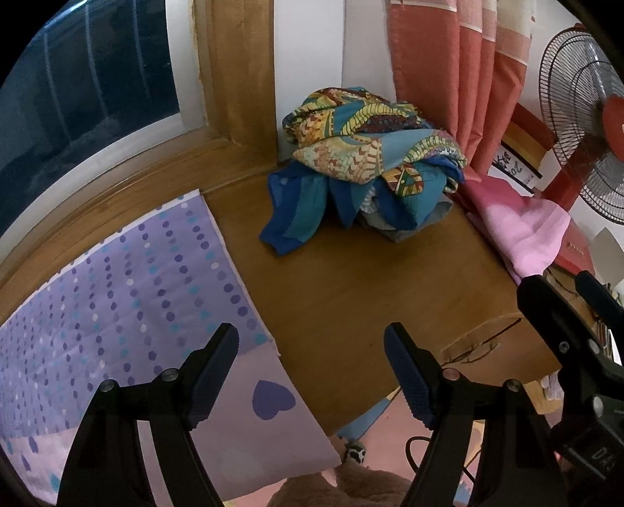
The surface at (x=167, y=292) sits 27.6 cm from the camera.
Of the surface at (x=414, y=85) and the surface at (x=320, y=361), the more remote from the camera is the surface at (x=414, y=85).
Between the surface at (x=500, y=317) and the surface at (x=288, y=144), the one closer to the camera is the surface at (x=500, y=317).
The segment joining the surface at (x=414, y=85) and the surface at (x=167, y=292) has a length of 52.4 cm.
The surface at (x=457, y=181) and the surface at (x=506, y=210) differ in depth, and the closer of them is the surface at (x=457, y=181).
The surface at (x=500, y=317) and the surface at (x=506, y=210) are 20.8 cm apart.
